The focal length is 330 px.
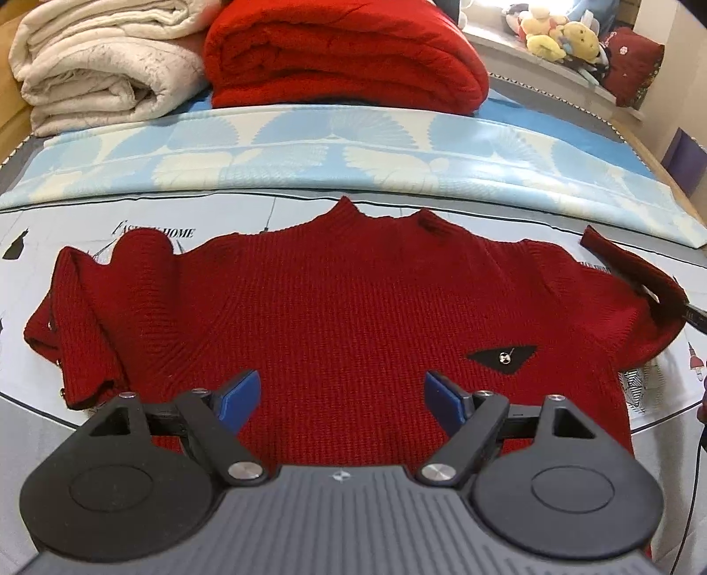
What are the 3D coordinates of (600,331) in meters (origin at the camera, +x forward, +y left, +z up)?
(0.307, -0.308, -0.042)

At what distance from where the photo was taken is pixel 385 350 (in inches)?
11.32

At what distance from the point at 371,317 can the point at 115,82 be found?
696mm

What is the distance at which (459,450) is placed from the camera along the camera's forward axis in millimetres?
68

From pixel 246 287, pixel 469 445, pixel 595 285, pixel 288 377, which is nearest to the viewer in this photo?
pixel 469 445

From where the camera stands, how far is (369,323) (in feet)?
0.99

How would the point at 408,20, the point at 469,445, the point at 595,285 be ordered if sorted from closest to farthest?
the point at 469,445 < the point at 595,285 < the point at 408,20

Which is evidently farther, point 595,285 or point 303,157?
point 303,157

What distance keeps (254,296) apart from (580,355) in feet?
1.16

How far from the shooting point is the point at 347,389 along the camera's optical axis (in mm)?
265

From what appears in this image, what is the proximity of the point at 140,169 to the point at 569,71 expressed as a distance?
1.36 m

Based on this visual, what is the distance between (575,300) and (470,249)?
15.5 cm

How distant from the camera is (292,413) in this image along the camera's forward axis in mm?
249

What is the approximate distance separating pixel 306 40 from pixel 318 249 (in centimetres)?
40.7

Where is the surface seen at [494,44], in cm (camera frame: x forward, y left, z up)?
(77.2, -50.0, 83.8)

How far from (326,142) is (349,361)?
362 millimetres

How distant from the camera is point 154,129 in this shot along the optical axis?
1.665 ft

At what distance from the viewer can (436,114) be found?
1.832 feet

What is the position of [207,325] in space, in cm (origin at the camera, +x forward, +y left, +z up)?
(27.8, 12.3, -2.6)

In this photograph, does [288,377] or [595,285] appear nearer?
[288,377]

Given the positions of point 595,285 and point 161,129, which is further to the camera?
point 161,129

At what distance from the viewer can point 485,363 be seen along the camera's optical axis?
28.9 cm

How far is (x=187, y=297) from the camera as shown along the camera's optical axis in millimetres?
289
